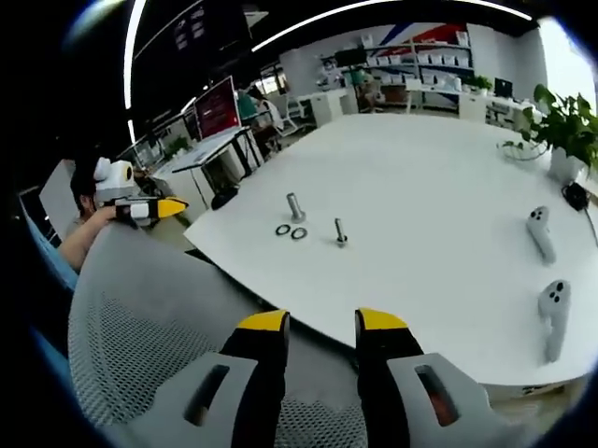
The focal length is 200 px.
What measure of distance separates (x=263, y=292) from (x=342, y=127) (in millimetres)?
905

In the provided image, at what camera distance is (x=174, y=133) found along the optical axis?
388.9 cm

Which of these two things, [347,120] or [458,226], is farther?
[347,120]

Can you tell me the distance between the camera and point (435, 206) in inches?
13.85

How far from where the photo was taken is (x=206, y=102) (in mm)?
716

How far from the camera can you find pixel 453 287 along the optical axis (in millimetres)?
223

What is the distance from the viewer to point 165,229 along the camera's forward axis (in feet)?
8.807

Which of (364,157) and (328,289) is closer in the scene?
(328,289)

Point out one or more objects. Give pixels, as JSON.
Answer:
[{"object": "grey mesh chair", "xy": [140, 327]}]

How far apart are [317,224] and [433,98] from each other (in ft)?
16.524

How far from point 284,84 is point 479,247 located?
19.568 feet

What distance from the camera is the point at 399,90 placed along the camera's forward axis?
3.689 meters

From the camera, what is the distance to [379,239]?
0.336 m

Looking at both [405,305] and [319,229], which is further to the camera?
[319,229]

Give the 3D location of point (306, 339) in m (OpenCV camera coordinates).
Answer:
(-0.010, 0.160, 0.242)

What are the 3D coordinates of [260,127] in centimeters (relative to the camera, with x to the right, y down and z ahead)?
(-70.6, -129.3, 234.6)

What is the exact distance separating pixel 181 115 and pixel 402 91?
570.6cm

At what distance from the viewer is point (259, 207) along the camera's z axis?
53.6 cm
